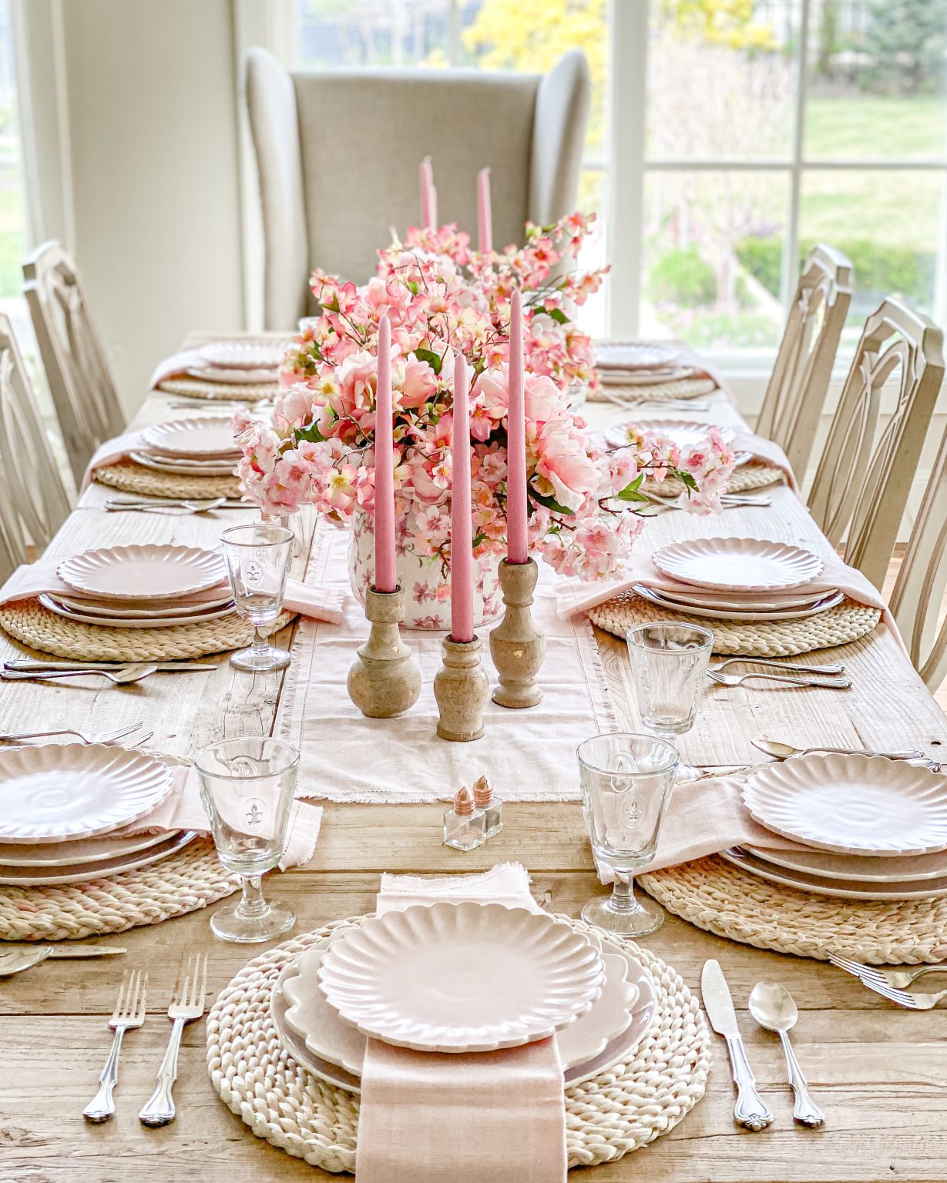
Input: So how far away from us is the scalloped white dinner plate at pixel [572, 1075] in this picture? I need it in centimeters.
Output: 157.0
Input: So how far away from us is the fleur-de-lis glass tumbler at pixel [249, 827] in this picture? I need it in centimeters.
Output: 175.3
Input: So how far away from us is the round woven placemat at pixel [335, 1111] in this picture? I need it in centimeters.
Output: 154.4
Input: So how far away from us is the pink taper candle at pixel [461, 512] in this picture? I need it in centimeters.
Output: 205.4
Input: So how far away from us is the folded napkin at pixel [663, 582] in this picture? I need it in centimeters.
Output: 253.1
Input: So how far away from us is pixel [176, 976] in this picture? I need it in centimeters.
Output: 171.9
